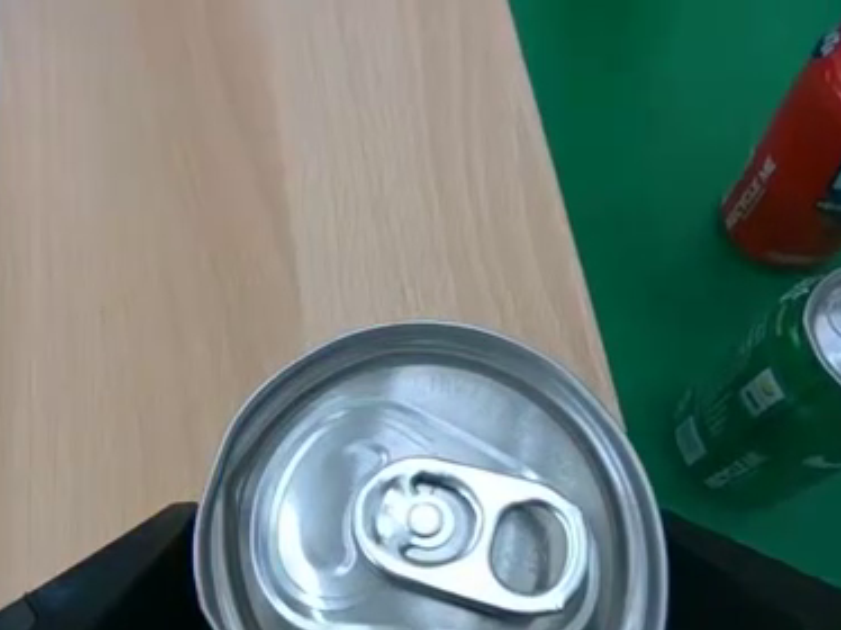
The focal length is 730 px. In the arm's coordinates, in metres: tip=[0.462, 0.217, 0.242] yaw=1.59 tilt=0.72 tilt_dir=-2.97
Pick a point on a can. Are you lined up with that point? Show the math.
Can: pixel (428, 541)
Where the gripper would land if it went straight down: (422, 538)
Offset right in the picture ≈ 0.002 m
Offset up in the picture ≈ -0.005 m
Picture right, in the arm's axes = (cos(yaw), sin(yaw)) = (cos(1.59), sin(1.59)) = (-0.019, 1.000)
Picture up, in the arm's axes = (-sin(yaw), cos(yaw)) = (-1.000, -0.019)
Move = offset right × picture right + offset up × picture up = 0.002 × (-0.019, 1.000) + (-0.005) × (-1.000, -0.019) = (0.005, 0.002) m
New position = tip + move = (0.462, 0.217) + (0.005, 0.002) = (0.467, 0.219) m
Length of the move = √(0.005² + 0.002²) = 0.005 m
Lined up (within 0.02 m)? 0.005 < 0.02, so yes
